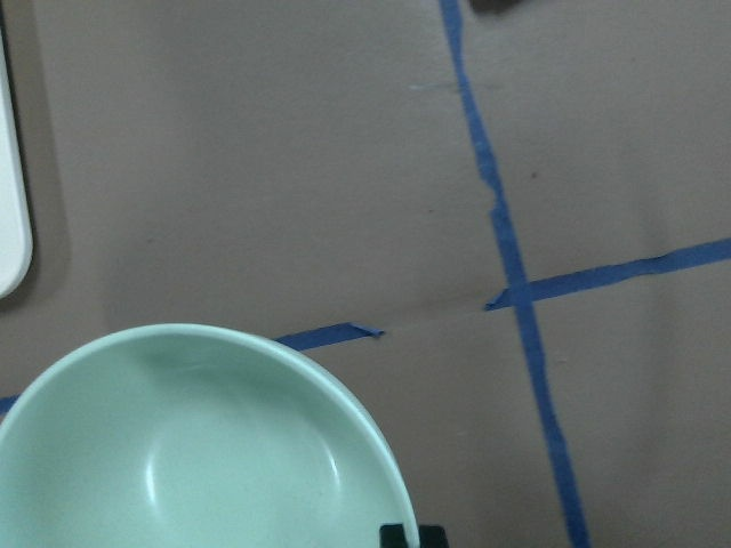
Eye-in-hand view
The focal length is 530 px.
Input: How far back from the lens is the spot at pixel (x=660, y=170)? In inches, please. Digits only.
Output: 10.2
Input: How far back from the lens is the spot at pixel (x=146, y=194)? In inches, please. Digits only.
Output: 12.0
Input: How far back from the lens is the bowl at (x=194, y=457)? In inches, please. Digits only.
Output: 7.7
Input: How far back from the lens is the spot at pixel (x=139, y=433)? In inches, please. Digits only.
Output: 7.6
Input: How far back from the lens is the spot at pixel (x=591, y=438)? In inches, please. Digits only.
Output: 10.4
Input: How far back from the lens is the spot at pixel (x=480, y=29)? In inches, please. Digits only.
Output: 10.7
Input: what depth is the spot at pixel (x=498, y=194) at
In inches, please. Digits only.
Output: 10.7
